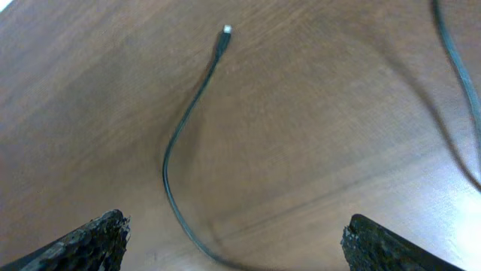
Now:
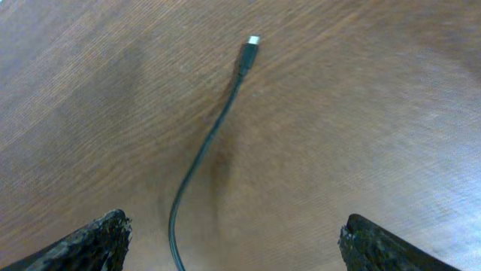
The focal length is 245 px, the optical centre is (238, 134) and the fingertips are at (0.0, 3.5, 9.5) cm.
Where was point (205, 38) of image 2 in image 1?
[190, 27]
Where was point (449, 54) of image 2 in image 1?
[365, 40]
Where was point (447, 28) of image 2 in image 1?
[364, 22]
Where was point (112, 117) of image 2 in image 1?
[116, 90]
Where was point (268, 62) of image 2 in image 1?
[239, 47]
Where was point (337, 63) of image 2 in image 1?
[289, 47]
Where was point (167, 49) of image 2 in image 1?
[161, 36]
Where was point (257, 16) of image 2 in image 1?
[229, 10]
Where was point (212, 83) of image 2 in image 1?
[196, 63]
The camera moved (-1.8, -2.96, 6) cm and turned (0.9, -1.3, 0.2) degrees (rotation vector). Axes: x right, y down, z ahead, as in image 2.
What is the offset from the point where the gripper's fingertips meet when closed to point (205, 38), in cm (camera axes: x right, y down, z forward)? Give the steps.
Same point in image 1: (190, 27)
Lens distortion: small
Without the rotation = (190, 27) rotated by (-0.9, 1.3, -0.2) degrees = (196, 32)
Shift in x = 196 - 205 = -9 px, too small to triangulate
Depth by eye ≈ 20.7 cm
Right of the camera = (x - centre x) × depth / focal length = (205 - 238) × 20.7 / 245 = -2.8 cm
Down from the camera = (y - centre y) × depth / focal length = (38 - 134) × 20.7 / 245 = -8.1 cm
From the fingertips = (right, down, depth) - fingertips = (-2.8, -8.1, 20.7) - (0.0, 3.5, 9.5) = (-2.8, -11.6, 11.2) cm
Between the fingers? no
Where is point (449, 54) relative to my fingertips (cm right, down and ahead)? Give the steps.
Same point in image 1: (365, 40)
Lens distortion: small
Without the rotation = (365, 40) rotated by (-0.9, 1.3, -0.2) degrees = (371, 43)
Shift in x = 371 - 449 = -78 px
Pixels from centre = 371 - 238 = 133 px
Depth = (focal length × move right - pixels from centre × move ahead) / shift = (245 × (-1.8) - 133 × 6) / (-78) = (-441 - 798) / (-78) = -1239 / (-78) = 15.9 cm
Right of the camera ≈ 13.9 cm
Down from the camera ≈ -5.3 cm
From the fingertips = (right, down, depth) - fingertips = (13.9, -5.3, 15.9) - (0.0, 3.5, 9.5) = (13.9, -8.8, 6.4) cm
Between the fingers? no
